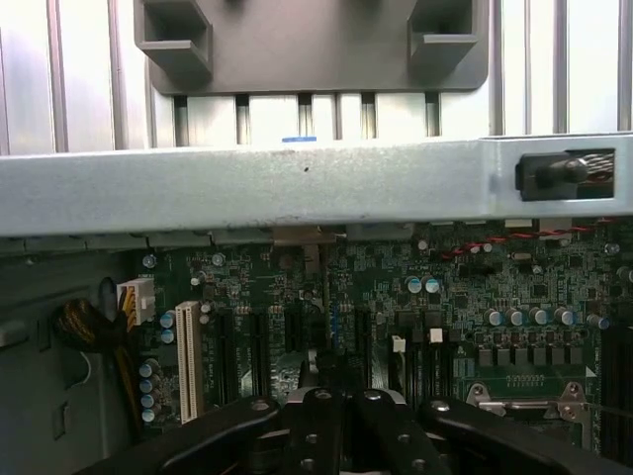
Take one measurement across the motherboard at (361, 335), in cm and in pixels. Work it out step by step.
Real size: about 27.6 cm
Edge pixels: (136, 335), (602, 335)
Size in pixels = 602 - 136 = 466 px
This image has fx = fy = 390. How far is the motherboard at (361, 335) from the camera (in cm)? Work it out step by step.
Distance from the camera = focal length * real size / size in pixels = 390 * 27.6 / 466 = 23.1 cm
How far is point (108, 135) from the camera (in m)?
0.247
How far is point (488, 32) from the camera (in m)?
0.239
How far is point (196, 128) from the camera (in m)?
0.246
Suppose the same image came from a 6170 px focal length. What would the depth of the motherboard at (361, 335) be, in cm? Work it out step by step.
Distance from the camera = focal length * real size / size in pixels = 6170 * 27.6 / 466 = 365.4 cm
